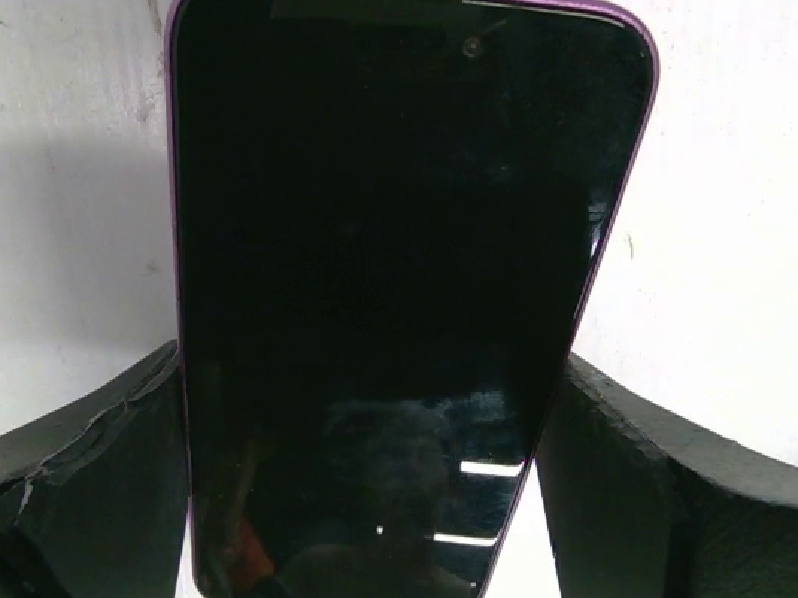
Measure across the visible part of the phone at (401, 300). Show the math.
True size ≈ 6.8 cm
Edges: (178, 274), (576, 322)
Size in the image = √((576 − 178)² + (322 − 274)²) = 401 px
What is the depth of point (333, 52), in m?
0.089
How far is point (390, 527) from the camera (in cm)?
13.7
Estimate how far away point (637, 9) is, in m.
0.146
